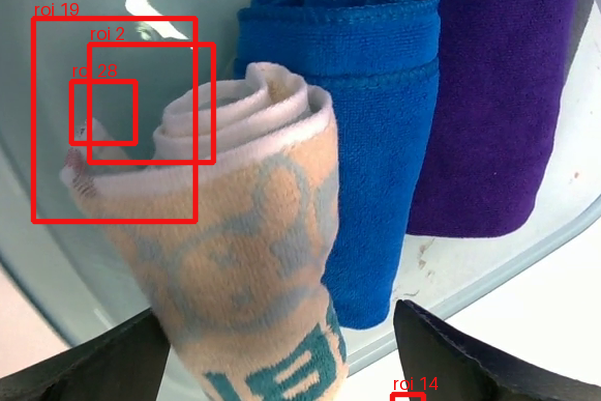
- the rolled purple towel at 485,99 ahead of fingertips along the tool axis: 10.3 centimetres
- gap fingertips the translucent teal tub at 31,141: 13.3 centimetres
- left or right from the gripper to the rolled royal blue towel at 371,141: Right
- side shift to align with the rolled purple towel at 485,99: Right: 9.8 centimetres
